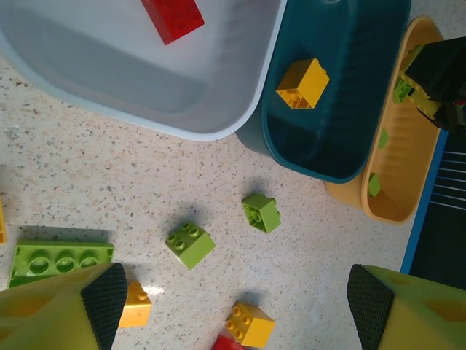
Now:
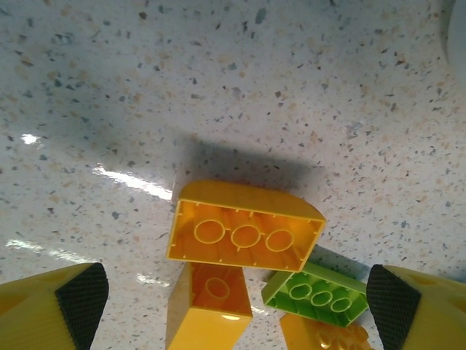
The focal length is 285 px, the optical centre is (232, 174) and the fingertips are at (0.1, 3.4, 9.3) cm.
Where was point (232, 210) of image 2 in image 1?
out of view
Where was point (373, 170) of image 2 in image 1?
[51, 156]
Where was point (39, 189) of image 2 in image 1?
out of view
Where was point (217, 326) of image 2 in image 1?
out of view
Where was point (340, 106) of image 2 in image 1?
out of view
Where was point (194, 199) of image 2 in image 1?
out of view
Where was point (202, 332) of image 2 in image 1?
out of view
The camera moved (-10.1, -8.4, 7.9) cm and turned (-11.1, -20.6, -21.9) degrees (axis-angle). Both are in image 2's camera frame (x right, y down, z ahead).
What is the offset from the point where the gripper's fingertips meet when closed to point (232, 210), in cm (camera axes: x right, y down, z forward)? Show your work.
Match in image 1: out of view, so can't triangulate
Estimated depth ~ 12.2 cm
Right of the camera = (x - centre x) * depth / focal length = (232 - 232) * 12.2 / 285 = 0.0 cm
Down from the camera = (y - centre y) * depth / focal length = (210 - 174) * 12.2 / 285 = 1.5 cm
Offset = (right, down, depth) - fingertips = (0.0, 1.5, 12.2) - (0.1, 3.4, 9.3) = (-0.1, -1.9, 2.9) cm
Would closing now pinch that exact spot? no
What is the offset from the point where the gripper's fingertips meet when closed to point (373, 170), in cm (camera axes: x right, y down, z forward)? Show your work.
Match in image 1: (51, 156)
Lens distortion: small
With the camera's turn undone = (51, 156) rotated by (11.1, 20.6, 21.9) degrees = (192, 63)
Parallax in x = 192 - 373 = -181 px
Pixels from centre = 192 - 232 = -40 px
Depth = (focal length * move right - pixels from centre * move ahead) / parallax = (285 * (-10.1) - (-40) * 7.9) / (-181) = (-2878.5 - (-316)) / (-181) = -2562.5 / (-181) = 14.2 cm
Right of the camera = (x - centre x) * depth / focal length = (373 - 232) * 14.2 / 285 = 7.0 cm
Down from the camera = (y - centre y) * depth / focal length = (170 - 174) * 14.2 / 285 = -0.2 cm
Offset = (right, down, depth) - fingertips = (7.0, -0.2, 14.2) - (0.1, 3.4, 9.3) = (6.9, -3.6, 4.9) cm
Would closing now pinch that exact spot? no
